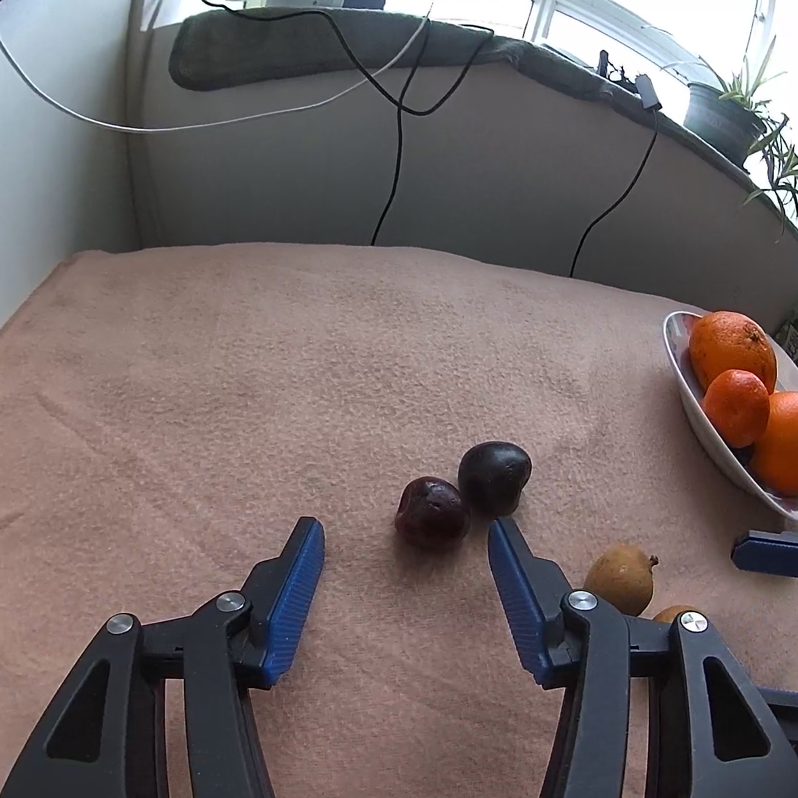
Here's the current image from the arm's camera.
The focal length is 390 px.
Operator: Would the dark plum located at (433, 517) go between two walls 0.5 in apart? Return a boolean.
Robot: False
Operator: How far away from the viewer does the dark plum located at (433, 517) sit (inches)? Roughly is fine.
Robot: 5
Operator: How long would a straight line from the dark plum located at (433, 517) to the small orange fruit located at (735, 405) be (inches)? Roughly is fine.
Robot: 6
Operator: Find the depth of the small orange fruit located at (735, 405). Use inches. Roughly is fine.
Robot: 6
